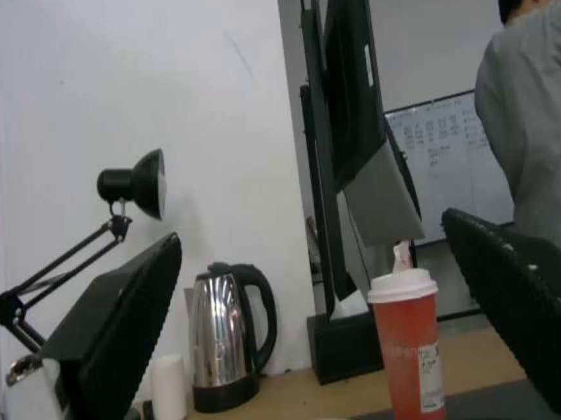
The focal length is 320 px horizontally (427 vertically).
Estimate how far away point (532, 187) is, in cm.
115.1
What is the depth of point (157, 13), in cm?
91.2
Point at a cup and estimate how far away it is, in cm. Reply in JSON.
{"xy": [408, 348], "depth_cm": 38.2}
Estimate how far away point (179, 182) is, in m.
0.879
